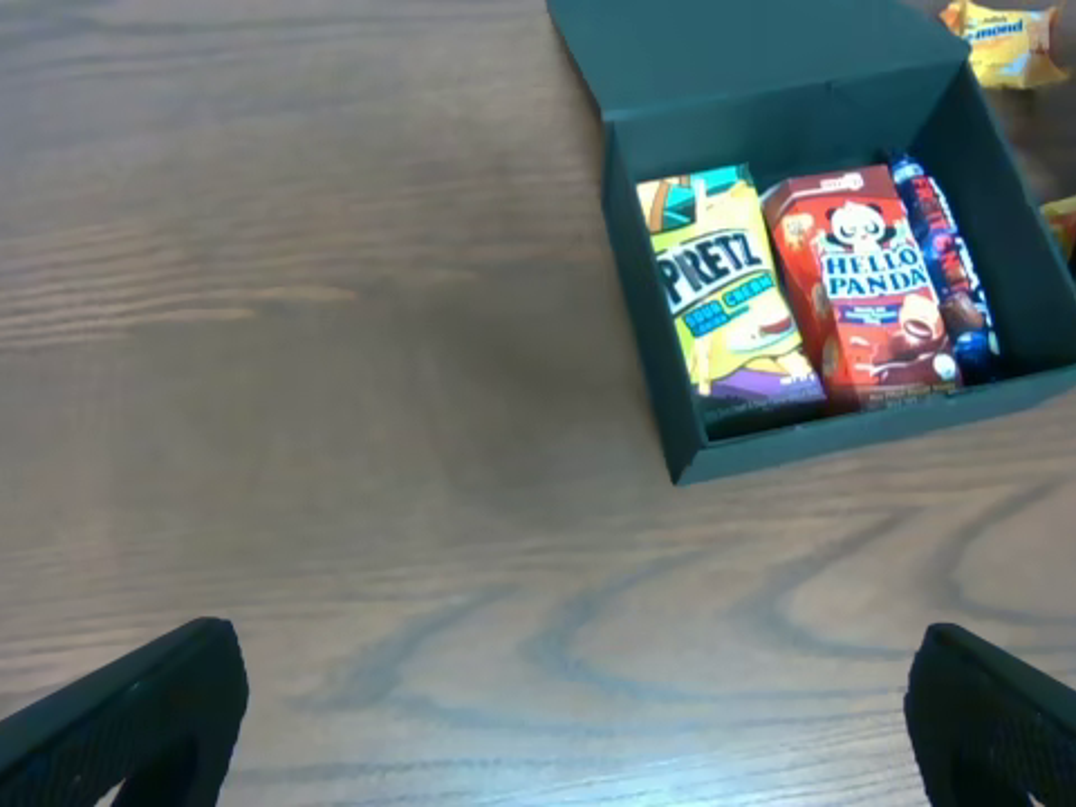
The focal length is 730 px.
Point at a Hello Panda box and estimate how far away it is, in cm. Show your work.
Pixel: (837, 214)
Edges: (794, 307), (927, 268)
Span in pixels = sqrt((927 - 794)**2 + (307 - 268)**2) = 139 px
Physical span ~ 7.1 cm
Distance = focal length * physical span / span in pixels = 730 * 7.1 / 139 = 37.3 cm
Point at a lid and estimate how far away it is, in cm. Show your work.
Pixel: (666, 52)
Edges: (574, 59), (965, 59)
Span in pixels = 965 - 574 = 391 px
Physical span ~ 20.9 cm
Distance = focal length * physical span / span in pixels = 730 * 20.9 / 391 = 39.0 cm
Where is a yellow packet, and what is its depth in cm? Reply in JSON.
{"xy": [1005, 34], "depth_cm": 44.7}
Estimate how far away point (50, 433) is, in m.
0.41
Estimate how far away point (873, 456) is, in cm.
39.8
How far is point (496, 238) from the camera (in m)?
0.44
